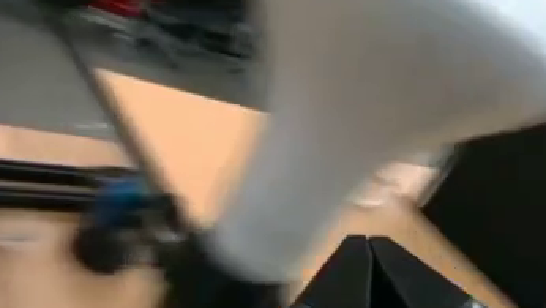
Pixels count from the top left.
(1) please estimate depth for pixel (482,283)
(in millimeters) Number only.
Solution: 1121
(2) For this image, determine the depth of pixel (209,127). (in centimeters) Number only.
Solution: 109.6
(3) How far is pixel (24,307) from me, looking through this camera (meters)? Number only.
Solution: 0.517
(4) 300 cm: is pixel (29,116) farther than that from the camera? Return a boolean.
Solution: false
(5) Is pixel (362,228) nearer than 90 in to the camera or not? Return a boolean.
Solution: true
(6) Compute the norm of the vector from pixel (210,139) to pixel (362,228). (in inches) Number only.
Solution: 14.2
